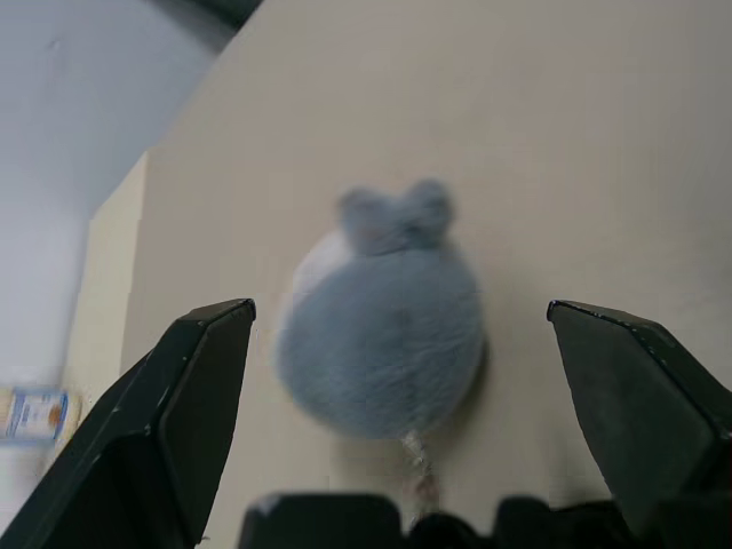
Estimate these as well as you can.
Of the surface at <626, 447> and the surface at <431, 376>, the lower depth value goes to the surface at <626, 447>.
The surface at <215, 323> and the surface at <177, 327> sit about 0.6 centimetres from each other.
Relative to the camera, the surface at <311, 280> sits at a depth of 14.8 centimetres.
